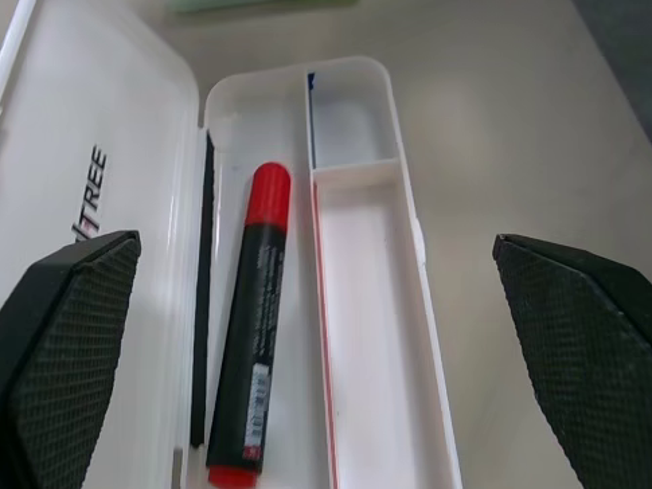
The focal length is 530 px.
Q: Before I go further, how long is the red marker? Round it.
A: 12 cm
Q: Say which is more distant from the camera: the red marker or the thin black pen.
A: the thin black pen
